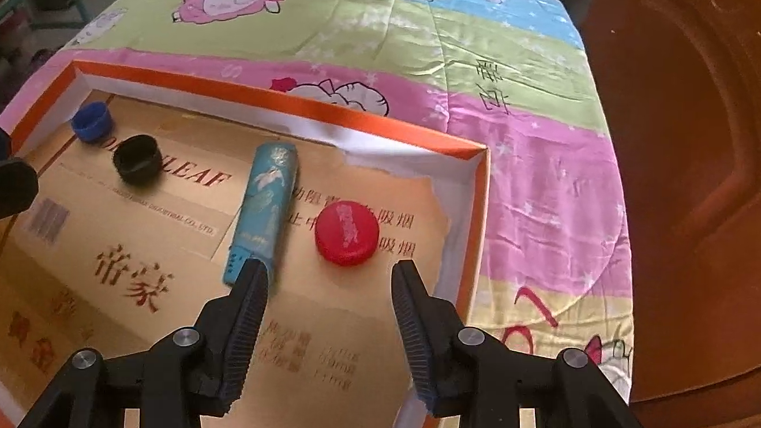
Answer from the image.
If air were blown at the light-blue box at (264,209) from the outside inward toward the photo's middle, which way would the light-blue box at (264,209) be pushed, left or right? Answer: right
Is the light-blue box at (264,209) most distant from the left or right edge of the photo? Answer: right
